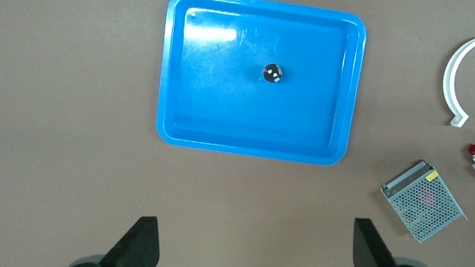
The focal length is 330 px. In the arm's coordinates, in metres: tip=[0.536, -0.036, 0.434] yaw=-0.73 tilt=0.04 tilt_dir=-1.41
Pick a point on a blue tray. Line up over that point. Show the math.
Blue tray: at (219, 104)
Spot straight below the gripper: (263, 117)
Error right in the picture ≈ -0.078 m
Error up in the picture ≈ 0.024 m
Picture right, in the arm's axes = (cos(yaw), sin(yaw)) = (cos(-0.73), sin(-0.73)) = (0.745, -0.667)
Picture up, in the arm's axes = (-sin(yaw), cos(yaw)) = (0.667, 0.745)
Move = error right × picture right + error up × picture up = -0.078 × (0.745, -0.667) + 0.024 × (0.667, 0.745) = (-0.042, 0.070) m
New position = tip + move = (0.536, -0.036) + (-0.042, 0.070) = (0.494, 0.034) m
Length of the move = √((-0.042)² + 0.070²) = 0.082 m
Lined up to begin with (within 0.02 m)? 0.082 ≥ 0.02, so no
